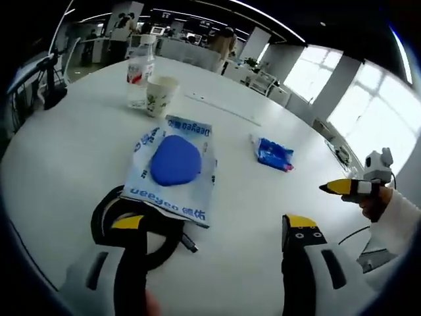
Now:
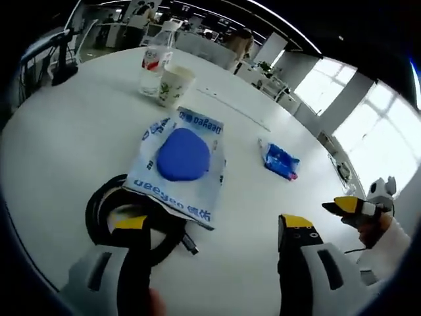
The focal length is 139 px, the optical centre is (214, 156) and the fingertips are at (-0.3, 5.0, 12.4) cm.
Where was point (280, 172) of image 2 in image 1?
[274, 164]
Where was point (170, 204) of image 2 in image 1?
[165, 207]
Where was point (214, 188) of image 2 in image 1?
[206, 188]
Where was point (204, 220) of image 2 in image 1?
[199, 219]
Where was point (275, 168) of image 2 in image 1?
[269, 161]
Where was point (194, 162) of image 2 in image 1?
[186, 166]
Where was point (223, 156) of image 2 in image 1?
[213, 157]
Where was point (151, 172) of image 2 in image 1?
[146, 180]
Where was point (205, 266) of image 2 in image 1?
[206, 264]
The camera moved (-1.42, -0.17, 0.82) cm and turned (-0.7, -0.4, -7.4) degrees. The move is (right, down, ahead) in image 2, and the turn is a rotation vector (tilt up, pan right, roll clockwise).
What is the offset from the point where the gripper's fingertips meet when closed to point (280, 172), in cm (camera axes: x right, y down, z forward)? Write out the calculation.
Match in image 1: (274, 164)
Lens distortion: small
Corrected for the turn = (274, 164) rotated by (0.7, 0.4, 7.4) degrees = (274, 170)
Parallax in x = 274 − 280 = -6 px, too small to triangulate
Depth ≈ 32.2 cm
Right of the camera ≈ 16.6 cm
Down from the camera ≈ 4.0 cm
Offset = (right, down, depth) − fingertips = (16.6, 4.0, 32.2) − (-0.3, 5.0, 12.4) = (16.9, -1.0, 19.8) cm
Between the fingers? no
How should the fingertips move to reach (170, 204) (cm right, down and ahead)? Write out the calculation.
Match in image 1: (165, 207)
Lens distortion: too large to triangulate
Depth ≈ 12.2 cm
Right of the camera ≈ -4.2 cm
Down from the camera ≈ 4.5 cm
Offset = (right, down, depth) − fingertips = (-4.2, 4.5, 12.2) − (-0.3, 5.0, 12.4) = (-3.9, -0.5, -0.2) cm
Between the fingers? maybe
